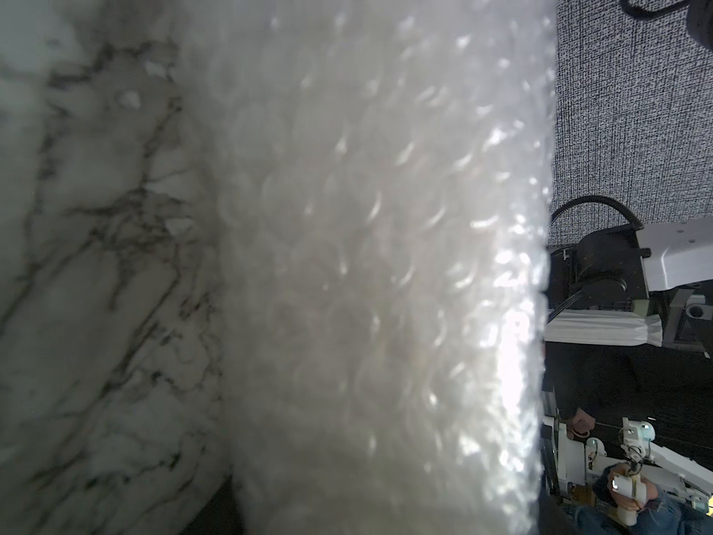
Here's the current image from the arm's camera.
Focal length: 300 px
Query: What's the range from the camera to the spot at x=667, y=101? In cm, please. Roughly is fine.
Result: approximately 46 cm
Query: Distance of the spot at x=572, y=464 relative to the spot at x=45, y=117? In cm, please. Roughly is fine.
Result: approximately 66 cm
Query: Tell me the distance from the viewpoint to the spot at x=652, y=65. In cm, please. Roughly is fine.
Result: approximately 44 cm
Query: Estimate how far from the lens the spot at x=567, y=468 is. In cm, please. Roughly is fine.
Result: approximately 7 cm
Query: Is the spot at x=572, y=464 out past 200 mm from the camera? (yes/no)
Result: yes
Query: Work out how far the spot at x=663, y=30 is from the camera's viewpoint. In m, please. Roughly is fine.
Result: approximately 0.41 m
